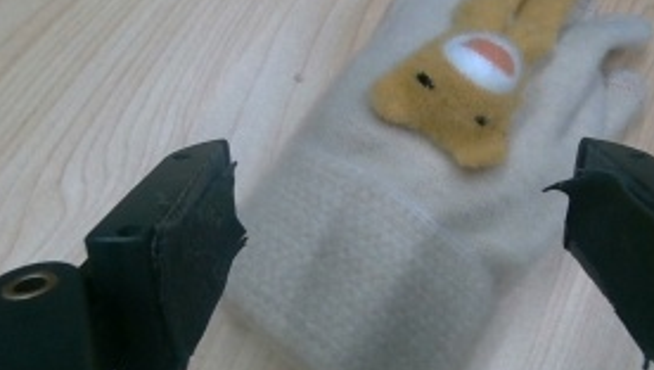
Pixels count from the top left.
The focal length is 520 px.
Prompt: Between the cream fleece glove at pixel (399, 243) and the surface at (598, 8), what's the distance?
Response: roughly 16.0 cm

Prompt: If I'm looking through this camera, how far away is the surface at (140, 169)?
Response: roughly 18.9 cm

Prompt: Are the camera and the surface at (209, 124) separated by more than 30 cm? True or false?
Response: false

